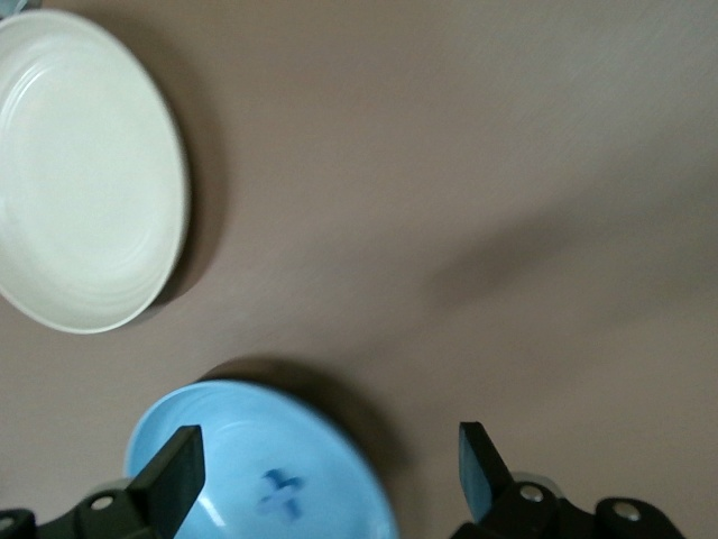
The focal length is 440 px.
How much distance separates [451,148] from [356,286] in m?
0.093

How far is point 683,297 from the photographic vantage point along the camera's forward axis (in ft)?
0.675

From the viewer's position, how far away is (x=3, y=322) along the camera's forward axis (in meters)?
0.358

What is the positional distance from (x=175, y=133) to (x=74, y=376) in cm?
22.2

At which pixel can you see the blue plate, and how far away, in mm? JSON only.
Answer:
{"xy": [213, 449], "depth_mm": 306}

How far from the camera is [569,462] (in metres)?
0.239

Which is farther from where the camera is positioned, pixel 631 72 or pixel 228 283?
pixel 228 283

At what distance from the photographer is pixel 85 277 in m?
0.309

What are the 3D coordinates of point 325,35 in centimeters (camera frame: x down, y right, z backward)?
(-12.6, -1.9, -23.1)

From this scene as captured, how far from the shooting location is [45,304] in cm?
30.8

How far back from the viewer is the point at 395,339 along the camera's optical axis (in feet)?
0.837

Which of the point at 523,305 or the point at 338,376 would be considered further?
the point at 338,376

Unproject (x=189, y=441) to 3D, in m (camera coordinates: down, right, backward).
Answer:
(0.054, -0.054, -0.135)

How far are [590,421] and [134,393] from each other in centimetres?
31.2

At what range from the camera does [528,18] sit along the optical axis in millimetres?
202

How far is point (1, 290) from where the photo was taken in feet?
1.020

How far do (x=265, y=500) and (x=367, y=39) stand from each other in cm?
30.0

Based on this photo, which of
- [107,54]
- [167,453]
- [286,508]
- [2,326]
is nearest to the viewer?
[167,453]
